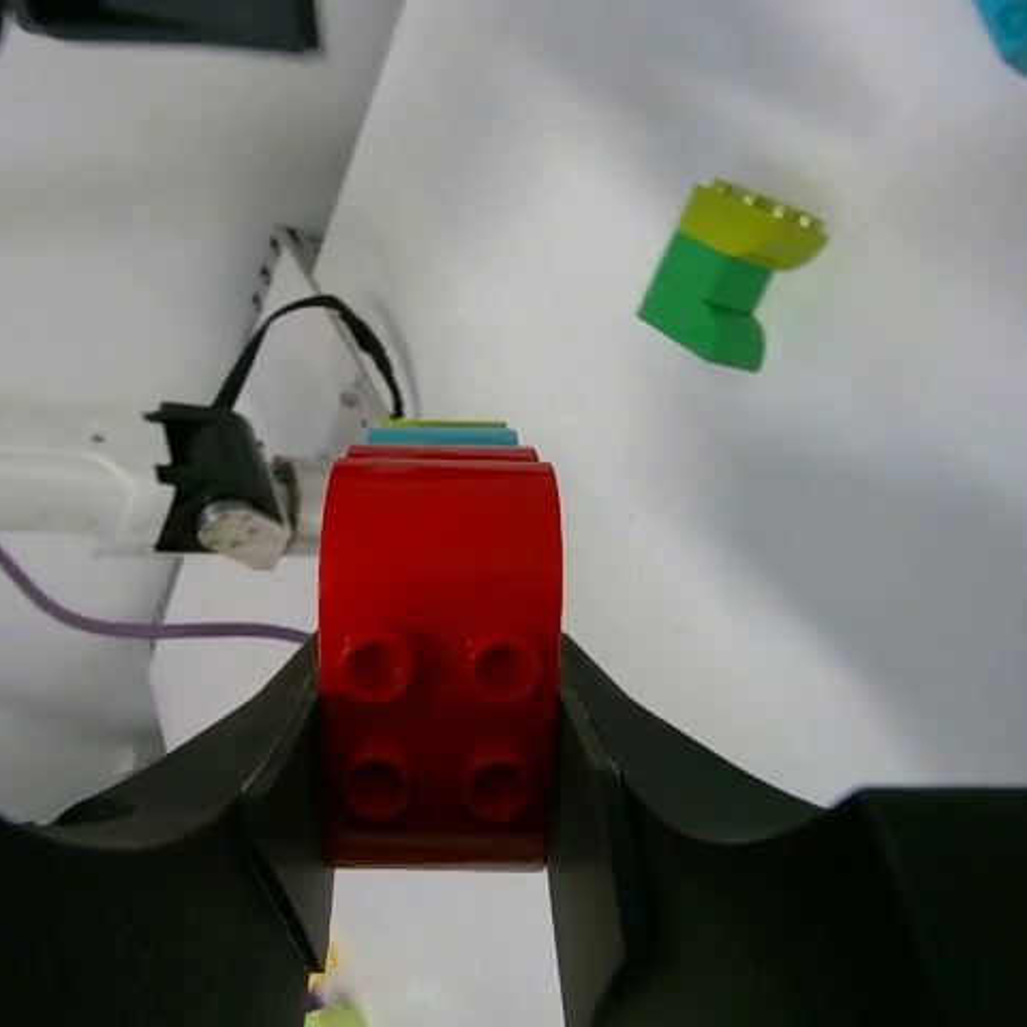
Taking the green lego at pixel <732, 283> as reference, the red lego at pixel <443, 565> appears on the left side in the photo.
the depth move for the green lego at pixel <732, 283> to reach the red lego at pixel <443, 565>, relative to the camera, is closer
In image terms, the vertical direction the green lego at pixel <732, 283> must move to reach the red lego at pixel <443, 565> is down.
